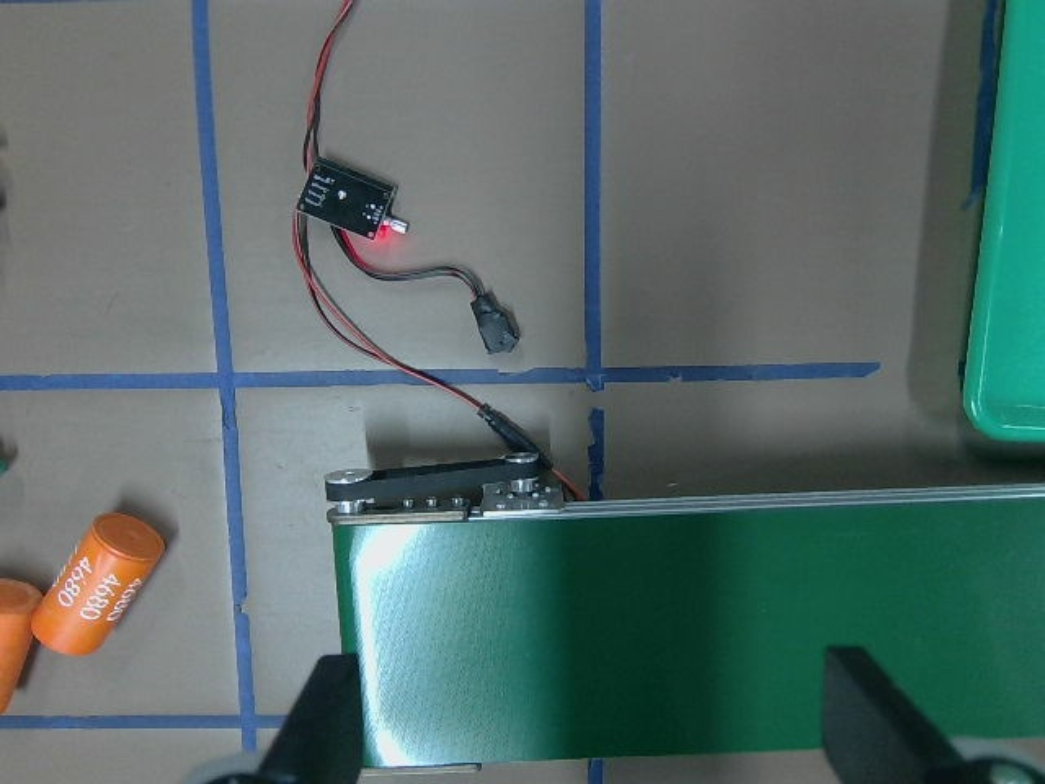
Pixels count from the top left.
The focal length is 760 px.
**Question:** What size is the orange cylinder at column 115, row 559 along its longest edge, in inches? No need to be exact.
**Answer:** Estimated 4 inches.

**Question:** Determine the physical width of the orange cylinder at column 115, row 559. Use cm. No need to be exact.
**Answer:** Around 4 centimetres, I'd say.

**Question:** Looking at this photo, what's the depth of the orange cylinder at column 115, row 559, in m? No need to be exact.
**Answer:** That's 0.46 metres.

